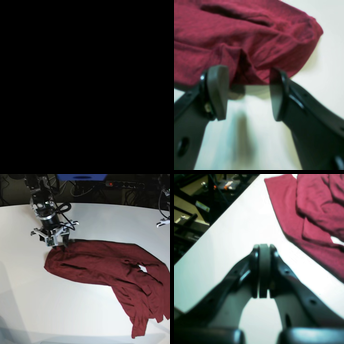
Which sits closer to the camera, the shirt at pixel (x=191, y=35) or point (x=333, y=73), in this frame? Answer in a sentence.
Of the shirt at pixel (x=191, y=35) and point (x=333, y=73), the one in front from the camera's view is the shirt at pixel (x=191, y=35).

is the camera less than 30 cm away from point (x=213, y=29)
Yep.

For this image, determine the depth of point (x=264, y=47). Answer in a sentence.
From the viewpoint of this photo, point (x=264, y=47) is 14.2 cm away.

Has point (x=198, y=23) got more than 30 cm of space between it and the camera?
Nope.

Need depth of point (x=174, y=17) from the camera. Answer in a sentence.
Point (x=174, y=17) appears at a camera distance of 15.2 cm.

